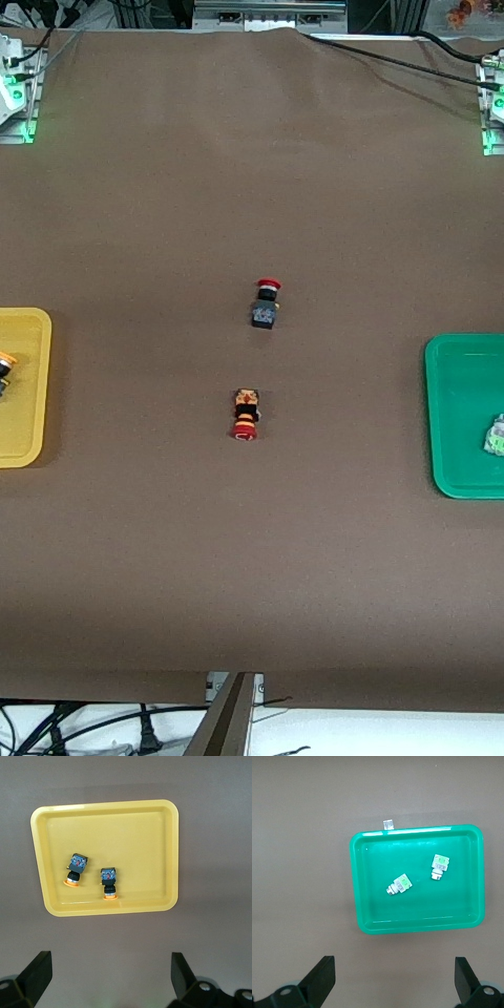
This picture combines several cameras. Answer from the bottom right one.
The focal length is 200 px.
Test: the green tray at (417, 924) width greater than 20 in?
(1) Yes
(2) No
2
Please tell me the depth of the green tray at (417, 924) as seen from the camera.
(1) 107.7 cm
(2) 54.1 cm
2
